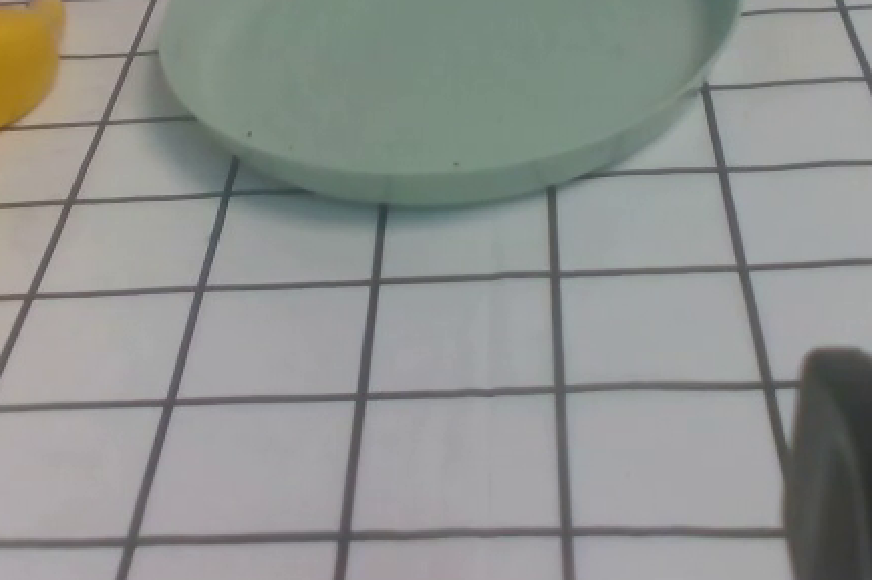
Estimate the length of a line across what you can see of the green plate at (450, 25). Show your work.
True size ≈ 18.7 cm
Edges: (160, 34), (728, 34)
Apparent size = 728 − 160 = 568 px
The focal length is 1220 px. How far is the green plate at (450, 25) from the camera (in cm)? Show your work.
Distance from the camera = focal length × true size ÷ apparent size = 1220 × 18.7 ÷ 568 = 40.2 cm
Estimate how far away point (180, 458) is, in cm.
29.6
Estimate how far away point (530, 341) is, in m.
0.314
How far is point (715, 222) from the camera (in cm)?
34.2
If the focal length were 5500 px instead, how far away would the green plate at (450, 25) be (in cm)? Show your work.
Distance from the camera = focal length × true size ÷ apparent size = 5500 × 18.7 ÷ 568 = 181.1 cm
